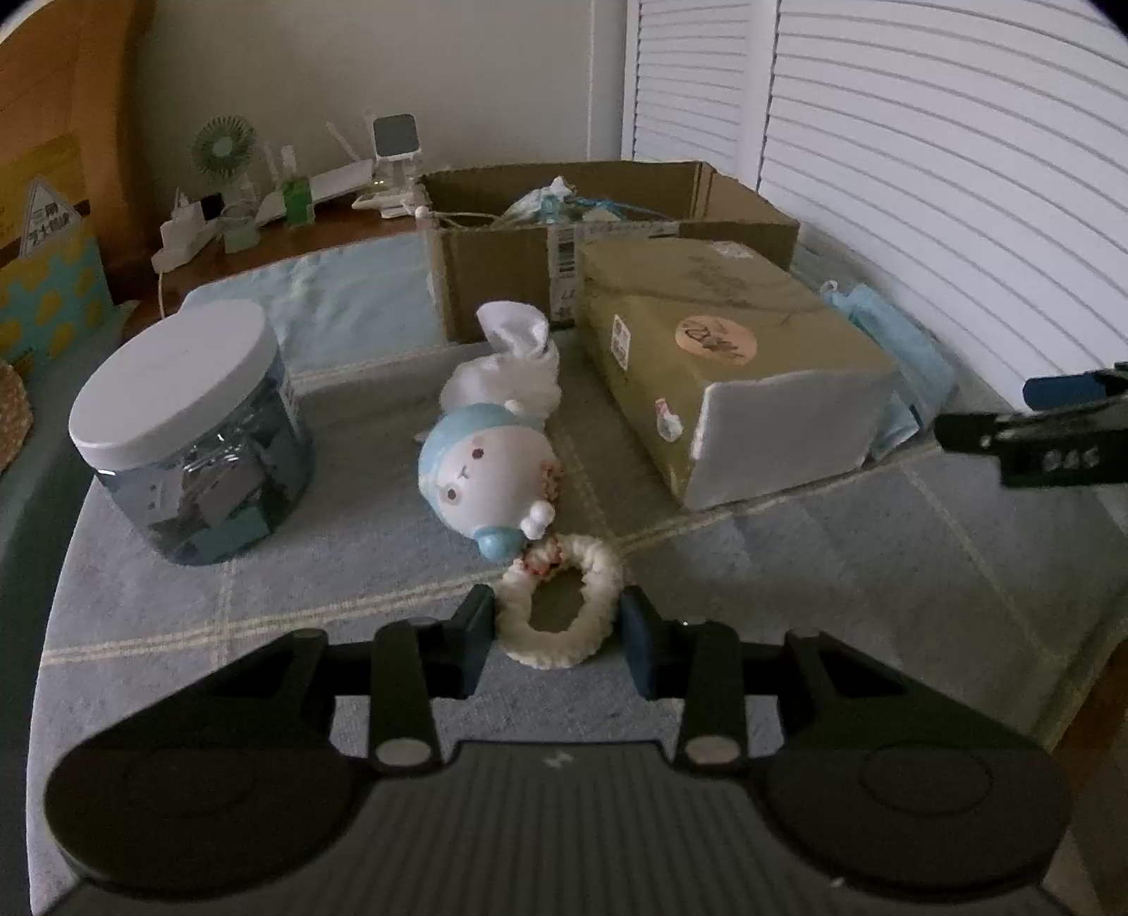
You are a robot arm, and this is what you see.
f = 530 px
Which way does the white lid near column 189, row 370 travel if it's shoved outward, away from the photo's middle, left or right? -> Left
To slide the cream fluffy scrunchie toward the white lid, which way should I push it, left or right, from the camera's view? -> Left
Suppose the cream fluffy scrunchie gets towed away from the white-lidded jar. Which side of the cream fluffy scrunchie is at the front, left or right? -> Right
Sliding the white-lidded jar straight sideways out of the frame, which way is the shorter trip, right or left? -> Left
